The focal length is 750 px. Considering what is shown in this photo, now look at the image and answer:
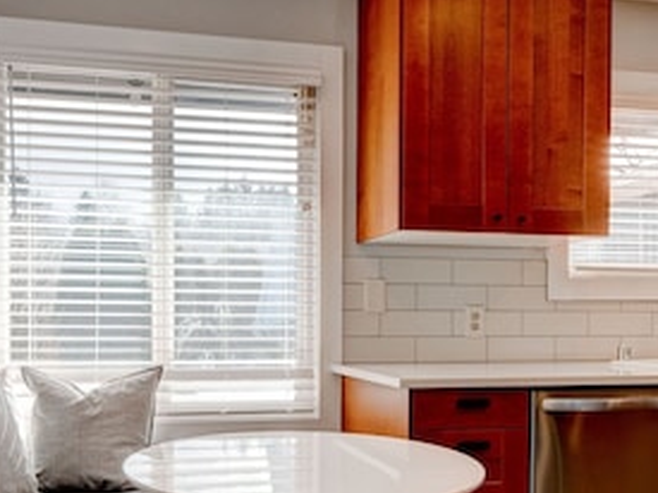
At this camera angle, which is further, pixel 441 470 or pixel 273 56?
pixel 273 56

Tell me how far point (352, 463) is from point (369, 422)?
0.90 m

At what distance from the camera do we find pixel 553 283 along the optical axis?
10.3 ft

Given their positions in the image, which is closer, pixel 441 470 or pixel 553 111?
pixel 441 470

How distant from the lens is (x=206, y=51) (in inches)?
110

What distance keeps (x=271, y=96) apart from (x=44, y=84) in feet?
2.72

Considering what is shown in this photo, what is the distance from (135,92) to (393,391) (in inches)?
55.6

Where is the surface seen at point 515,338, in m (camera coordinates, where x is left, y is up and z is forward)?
(-0.75, -0.38, 3.08)

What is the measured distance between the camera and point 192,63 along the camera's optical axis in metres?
2.78

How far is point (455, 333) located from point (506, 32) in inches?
44.5

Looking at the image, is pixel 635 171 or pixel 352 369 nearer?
pixel 352 369

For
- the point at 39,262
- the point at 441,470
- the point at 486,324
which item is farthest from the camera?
the point at 486,324

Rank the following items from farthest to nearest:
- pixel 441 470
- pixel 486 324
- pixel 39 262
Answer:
pixel 486 324 > pixel 39 262 > pixel 441 470

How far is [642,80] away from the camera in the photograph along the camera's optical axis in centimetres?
331

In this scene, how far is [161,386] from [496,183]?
1397mm

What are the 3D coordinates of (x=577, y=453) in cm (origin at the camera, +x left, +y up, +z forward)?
(-79, -67, 240)

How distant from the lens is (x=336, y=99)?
2.94 meters

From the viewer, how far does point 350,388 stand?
9.15 ft

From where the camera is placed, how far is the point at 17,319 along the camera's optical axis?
2.55 metres

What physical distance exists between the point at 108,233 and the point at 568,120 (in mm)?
1690

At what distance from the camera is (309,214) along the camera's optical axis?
2.90m

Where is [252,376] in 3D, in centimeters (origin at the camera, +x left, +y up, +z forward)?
(29, -50, 277)

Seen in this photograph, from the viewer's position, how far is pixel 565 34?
278cm
